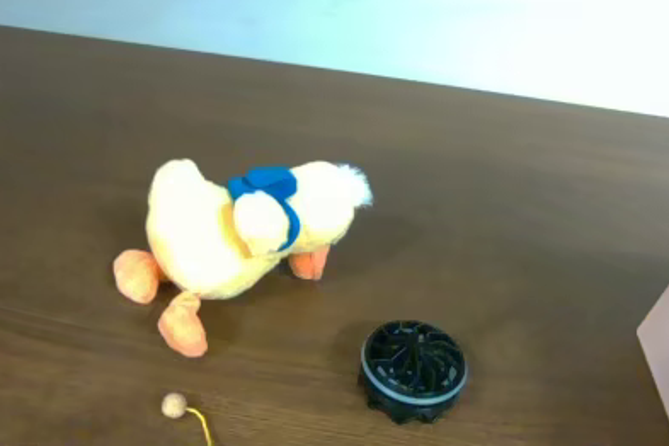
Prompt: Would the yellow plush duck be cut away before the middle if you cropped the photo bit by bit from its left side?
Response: yes

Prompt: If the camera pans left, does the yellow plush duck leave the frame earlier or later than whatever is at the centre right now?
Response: later

